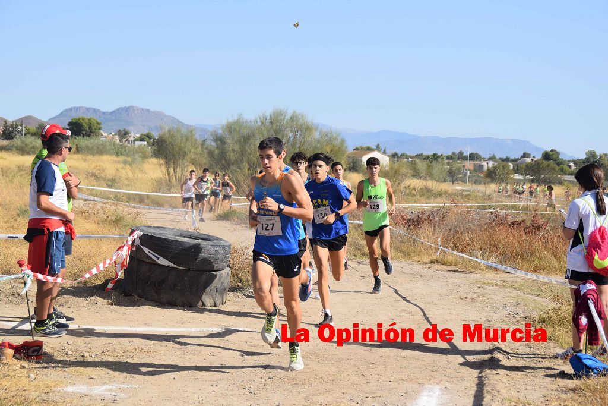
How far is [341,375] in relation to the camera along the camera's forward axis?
5520 millimetres

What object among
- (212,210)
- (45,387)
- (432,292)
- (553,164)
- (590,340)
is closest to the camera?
(45,387)

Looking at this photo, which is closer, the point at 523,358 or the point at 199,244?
the point at 523,358

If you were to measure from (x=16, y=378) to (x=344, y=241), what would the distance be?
171 inches

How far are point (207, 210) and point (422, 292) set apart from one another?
1308 centimetres

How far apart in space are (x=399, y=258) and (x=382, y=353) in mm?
6518

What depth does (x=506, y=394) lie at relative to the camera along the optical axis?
485 cm

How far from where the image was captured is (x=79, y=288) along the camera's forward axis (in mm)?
7992

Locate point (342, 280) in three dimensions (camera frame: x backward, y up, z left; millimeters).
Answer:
(-10367, -1356, -673)

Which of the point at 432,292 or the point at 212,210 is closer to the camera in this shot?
the point at 432,292

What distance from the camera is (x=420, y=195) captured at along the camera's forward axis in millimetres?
36469

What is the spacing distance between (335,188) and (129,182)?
26.8 metres

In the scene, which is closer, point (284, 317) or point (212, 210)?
point (284, 317)

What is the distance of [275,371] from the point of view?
556 cm

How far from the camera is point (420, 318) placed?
7.83 m

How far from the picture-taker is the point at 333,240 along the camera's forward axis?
7785mm

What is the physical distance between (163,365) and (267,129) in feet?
76.0

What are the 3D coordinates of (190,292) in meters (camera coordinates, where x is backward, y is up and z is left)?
(-7.65, -1.15, 1.47)

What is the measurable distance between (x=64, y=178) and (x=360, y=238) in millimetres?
8705

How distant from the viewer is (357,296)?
9.09 m

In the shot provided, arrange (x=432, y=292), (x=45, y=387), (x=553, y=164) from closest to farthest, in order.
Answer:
(x=45, y=387) < (x=432, y=292) < (x=553, y=164)

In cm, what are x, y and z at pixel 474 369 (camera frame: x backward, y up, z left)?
(-580, -164, -167)

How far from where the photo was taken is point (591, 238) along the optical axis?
5.43 metres
